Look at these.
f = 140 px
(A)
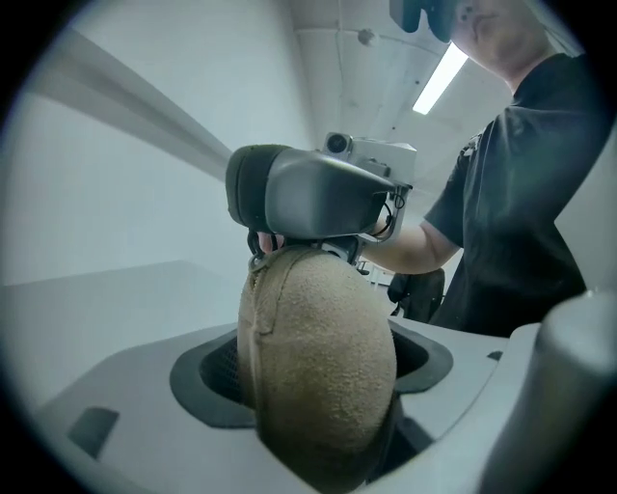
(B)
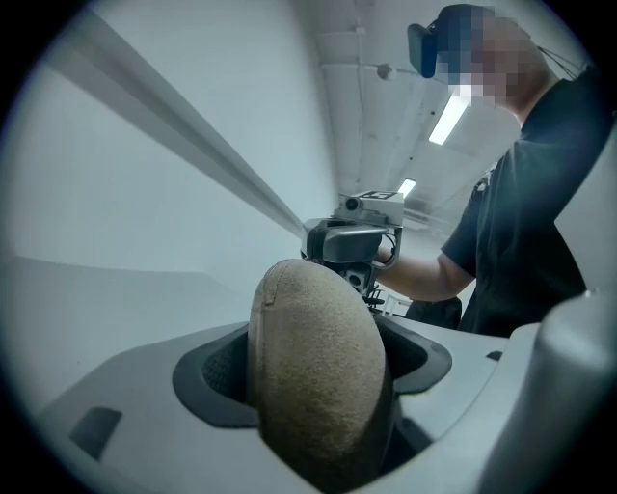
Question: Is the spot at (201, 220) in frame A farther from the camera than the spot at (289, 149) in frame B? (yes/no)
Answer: no

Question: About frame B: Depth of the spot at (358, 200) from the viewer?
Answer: 0.191 m

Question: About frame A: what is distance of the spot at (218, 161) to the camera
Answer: 0.816 m

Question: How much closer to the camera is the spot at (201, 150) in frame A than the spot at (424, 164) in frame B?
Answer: 1.594 m

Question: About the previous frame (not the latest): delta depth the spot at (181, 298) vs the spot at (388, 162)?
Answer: 0.297 m

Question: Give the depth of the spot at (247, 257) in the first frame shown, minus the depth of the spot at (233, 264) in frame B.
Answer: 0.444 m

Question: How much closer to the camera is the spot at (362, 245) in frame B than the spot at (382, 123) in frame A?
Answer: 1.913 m

